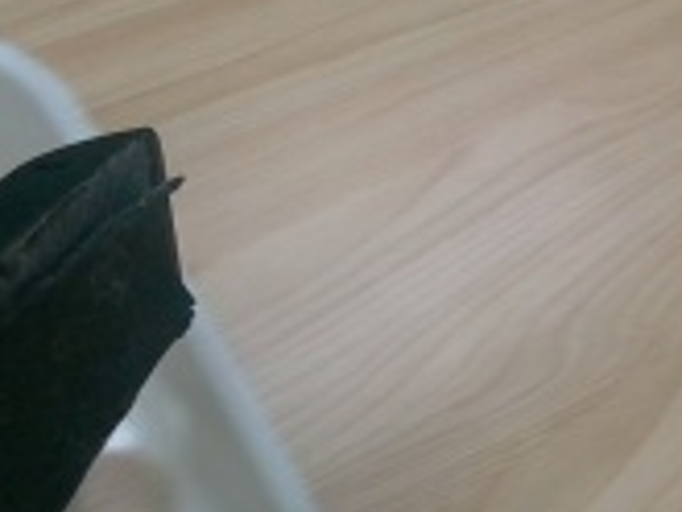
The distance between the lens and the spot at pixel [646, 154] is thirty centimetres.
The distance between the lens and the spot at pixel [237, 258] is twenty-eight centimetres.
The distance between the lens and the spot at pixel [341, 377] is twenty-six centimetres.
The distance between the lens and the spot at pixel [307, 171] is thirty centimetres.
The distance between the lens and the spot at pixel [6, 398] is seven centimetres.
